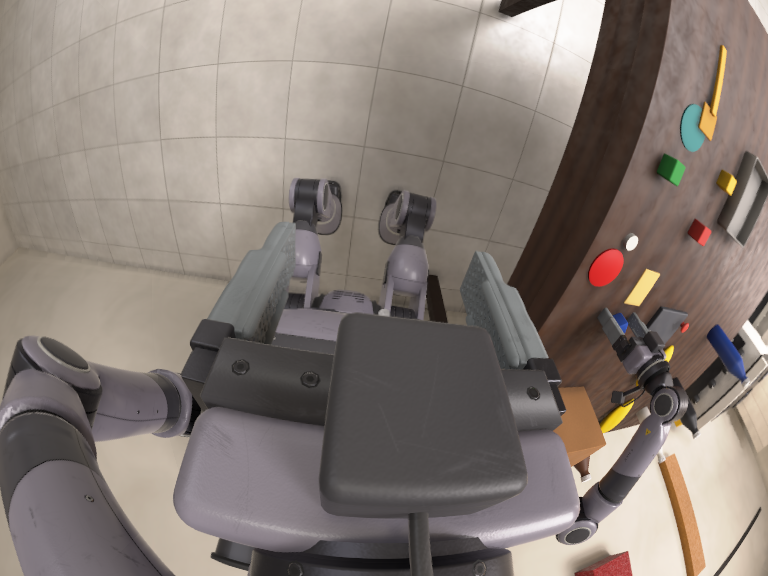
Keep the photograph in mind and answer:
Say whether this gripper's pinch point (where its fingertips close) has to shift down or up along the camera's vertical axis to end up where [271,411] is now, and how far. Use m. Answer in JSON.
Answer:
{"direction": "down", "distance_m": 0.043}

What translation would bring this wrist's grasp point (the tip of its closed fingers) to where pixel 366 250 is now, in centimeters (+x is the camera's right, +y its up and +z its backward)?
(-8.4, 16.4, -125.6)

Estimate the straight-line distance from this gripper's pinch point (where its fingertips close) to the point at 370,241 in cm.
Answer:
124.3

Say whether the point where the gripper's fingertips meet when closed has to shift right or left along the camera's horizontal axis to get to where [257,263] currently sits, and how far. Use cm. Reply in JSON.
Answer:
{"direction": "left", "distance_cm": 5.1}

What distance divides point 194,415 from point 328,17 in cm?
125.7

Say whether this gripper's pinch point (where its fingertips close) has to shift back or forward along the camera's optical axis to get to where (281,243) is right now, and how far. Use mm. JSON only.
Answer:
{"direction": "back", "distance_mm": 31}

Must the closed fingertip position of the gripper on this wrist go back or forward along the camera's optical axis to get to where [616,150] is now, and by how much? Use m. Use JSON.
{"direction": "forward", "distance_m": 0.150}

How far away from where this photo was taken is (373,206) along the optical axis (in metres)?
1.269

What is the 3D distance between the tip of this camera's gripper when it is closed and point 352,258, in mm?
1300

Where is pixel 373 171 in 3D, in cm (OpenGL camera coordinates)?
(-4.4, 48.5, -116.7)

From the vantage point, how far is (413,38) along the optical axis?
0.815 metres

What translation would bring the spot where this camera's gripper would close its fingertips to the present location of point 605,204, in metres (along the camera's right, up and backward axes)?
(0.329, 0.108, -0.184)

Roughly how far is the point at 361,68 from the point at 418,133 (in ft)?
1.137

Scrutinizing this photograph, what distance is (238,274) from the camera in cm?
10.5

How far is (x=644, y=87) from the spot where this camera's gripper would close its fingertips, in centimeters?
45.2

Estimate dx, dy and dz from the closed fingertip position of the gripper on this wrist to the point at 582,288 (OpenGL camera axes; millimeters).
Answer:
(339, -17, -270)

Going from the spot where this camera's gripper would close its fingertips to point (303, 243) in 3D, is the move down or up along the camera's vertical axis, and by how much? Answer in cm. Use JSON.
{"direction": "up", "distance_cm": 10.0}

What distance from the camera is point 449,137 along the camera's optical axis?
42.03 inches

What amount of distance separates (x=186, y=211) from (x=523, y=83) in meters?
1.662

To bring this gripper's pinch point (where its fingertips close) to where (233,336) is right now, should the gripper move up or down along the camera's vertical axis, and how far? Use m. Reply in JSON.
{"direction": "down", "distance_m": 0.032}
